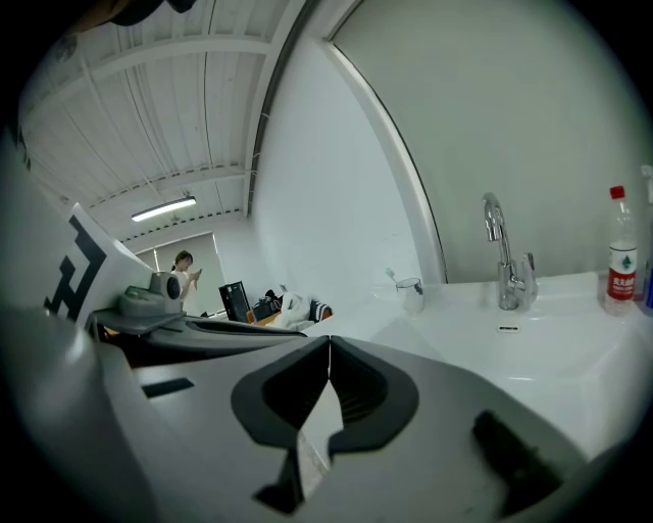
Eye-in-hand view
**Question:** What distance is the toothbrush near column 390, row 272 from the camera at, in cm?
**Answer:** approx. 40.7 centimetres

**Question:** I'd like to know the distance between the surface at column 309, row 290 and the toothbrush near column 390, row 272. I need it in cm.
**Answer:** approx. 103.8 centimetres

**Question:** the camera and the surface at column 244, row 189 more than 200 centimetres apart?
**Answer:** yes

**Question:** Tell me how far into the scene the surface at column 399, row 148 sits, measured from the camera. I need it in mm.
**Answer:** approx. 524 millimetres

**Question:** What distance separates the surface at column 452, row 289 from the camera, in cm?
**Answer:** approx. 38.0 centimetres

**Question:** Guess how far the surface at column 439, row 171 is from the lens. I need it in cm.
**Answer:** approx. 45.6 centimetres

